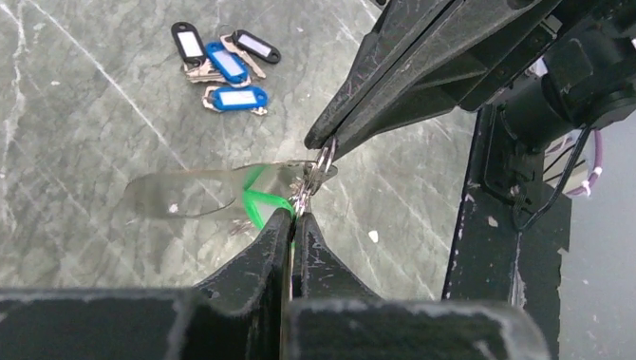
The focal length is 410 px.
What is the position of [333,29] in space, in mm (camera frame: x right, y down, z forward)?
(16, -157, 425)

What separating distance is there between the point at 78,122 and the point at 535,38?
0.961 ft

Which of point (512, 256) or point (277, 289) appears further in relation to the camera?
point (512, 256)

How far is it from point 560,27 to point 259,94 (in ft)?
0.811

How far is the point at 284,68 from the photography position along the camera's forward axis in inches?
15.00

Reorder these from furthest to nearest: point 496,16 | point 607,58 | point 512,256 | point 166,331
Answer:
1. point 512,256
2. point 607,58
3. point 496,16
4. point 166,331

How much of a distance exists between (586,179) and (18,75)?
0.550m

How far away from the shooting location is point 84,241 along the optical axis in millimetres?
265

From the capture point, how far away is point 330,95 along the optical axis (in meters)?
0.388

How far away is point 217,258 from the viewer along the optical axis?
0.291m

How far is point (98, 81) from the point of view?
0.312m

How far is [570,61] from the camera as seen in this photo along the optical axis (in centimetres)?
35.3

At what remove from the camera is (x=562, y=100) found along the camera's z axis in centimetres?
37.6

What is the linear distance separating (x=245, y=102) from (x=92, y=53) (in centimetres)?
12.5

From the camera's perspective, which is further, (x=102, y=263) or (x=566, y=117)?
(x=566, y=117)

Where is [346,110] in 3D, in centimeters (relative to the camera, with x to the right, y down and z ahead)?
(0.9, -2.3, 13.6)

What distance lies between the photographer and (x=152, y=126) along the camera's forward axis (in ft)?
1.025

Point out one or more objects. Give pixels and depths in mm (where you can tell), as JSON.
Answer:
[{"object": "grey marbled table", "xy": [35, 82], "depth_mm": 294}, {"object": "small silvery metal keyring", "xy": [308, 182]}, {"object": "clear sleeve", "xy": [240, 190]}]
